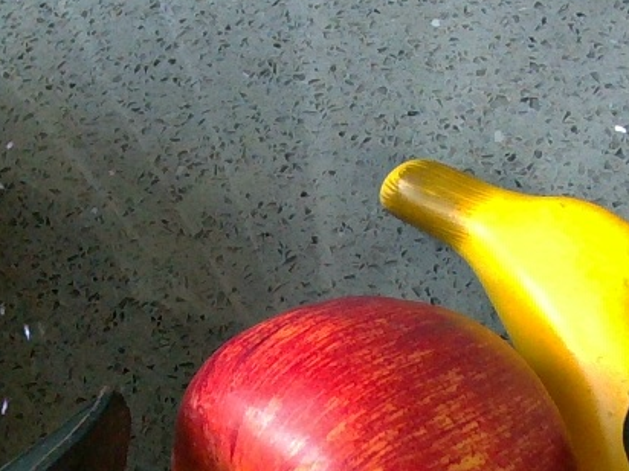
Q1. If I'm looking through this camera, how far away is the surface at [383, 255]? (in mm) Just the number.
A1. 171

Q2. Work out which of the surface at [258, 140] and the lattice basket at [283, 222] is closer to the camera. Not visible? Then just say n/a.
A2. n/a

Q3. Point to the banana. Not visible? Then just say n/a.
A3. [591, 323]

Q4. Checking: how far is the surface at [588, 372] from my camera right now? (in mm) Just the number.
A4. 123

